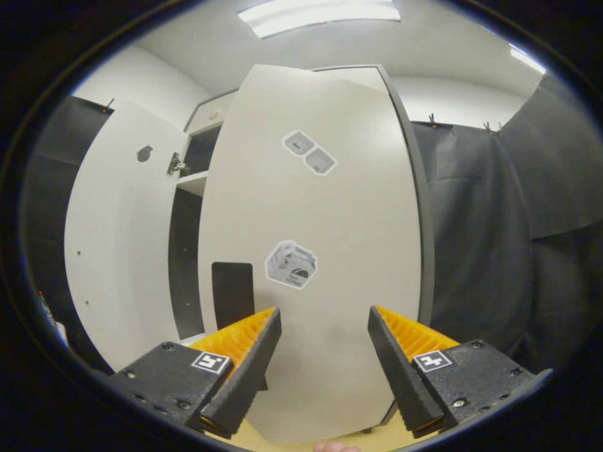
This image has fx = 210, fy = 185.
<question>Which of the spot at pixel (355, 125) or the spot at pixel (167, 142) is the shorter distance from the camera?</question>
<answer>the spot at pixel (355, 125)</answer>
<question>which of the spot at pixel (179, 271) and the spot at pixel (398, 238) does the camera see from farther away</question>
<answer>the spot at pixel (179, 271)</answer>
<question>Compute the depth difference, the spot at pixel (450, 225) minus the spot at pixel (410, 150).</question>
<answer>387 mm</answer>
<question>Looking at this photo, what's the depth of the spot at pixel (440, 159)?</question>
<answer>683 mm</answer>
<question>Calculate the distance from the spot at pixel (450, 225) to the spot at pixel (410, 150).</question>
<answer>584 mm</answer>
